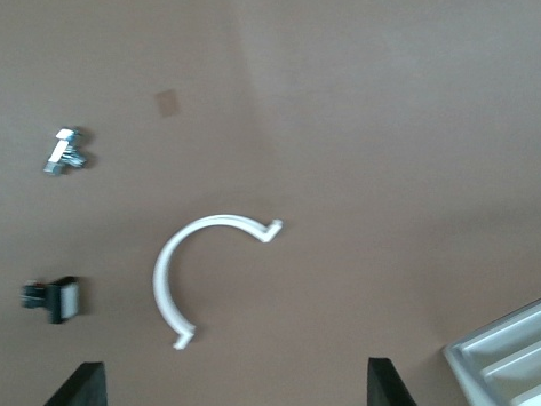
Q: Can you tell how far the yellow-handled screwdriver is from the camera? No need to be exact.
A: Not in the image
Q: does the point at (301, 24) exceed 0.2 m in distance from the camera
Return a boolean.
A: True
